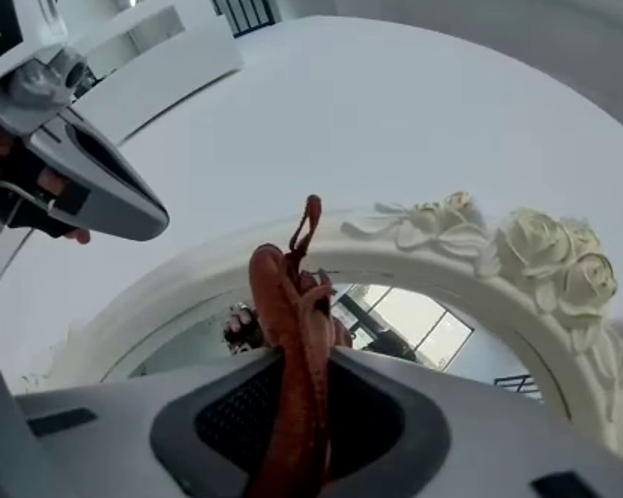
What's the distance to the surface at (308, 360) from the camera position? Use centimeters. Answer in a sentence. The surface at (308, 360) has a depth from the camera of 9.3 cm.
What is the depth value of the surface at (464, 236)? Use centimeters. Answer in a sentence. The surface at (464, 236) is at a depth of 14.5 cm.
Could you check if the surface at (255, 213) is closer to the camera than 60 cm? yes
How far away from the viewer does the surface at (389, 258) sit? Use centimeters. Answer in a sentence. Relative to the camera, the surface at (389, 258) sits at a depth of 16.9 cm.
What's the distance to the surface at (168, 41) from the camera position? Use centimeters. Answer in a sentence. The estimated depth of the surface at (168, 41) from the camera is 57.0 cm.
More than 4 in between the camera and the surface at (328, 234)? yes
